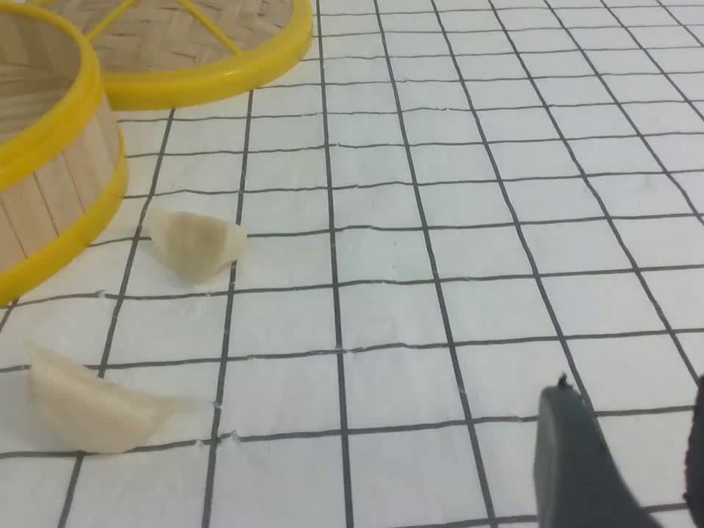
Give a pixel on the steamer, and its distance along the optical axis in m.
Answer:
(5,169), 0.282 m

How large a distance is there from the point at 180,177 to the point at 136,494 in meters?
0.194

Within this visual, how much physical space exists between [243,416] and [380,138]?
0.690 ft

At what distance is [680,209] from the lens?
34.6 cm

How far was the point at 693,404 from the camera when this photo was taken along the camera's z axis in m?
0.255

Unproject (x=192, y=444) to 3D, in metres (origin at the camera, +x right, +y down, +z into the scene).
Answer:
(-0.059, 0.067, 0.249)

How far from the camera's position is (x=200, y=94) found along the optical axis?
43.4 centimetres

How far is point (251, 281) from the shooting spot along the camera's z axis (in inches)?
12.35

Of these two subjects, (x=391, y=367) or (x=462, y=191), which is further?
(x=462, y=191)

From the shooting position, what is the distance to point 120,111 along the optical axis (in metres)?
0.433

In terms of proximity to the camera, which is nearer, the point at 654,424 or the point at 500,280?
the point at 654,424

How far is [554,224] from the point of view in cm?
34.1

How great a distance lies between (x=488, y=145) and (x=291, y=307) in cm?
17.2

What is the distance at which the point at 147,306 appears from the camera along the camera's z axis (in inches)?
11.95

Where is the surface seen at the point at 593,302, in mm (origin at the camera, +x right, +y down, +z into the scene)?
(109, 17, 298)

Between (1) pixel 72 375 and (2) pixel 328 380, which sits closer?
(1) pixel 72 375

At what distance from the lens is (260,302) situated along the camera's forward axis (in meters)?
0.303

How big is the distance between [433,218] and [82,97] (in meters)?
0.179
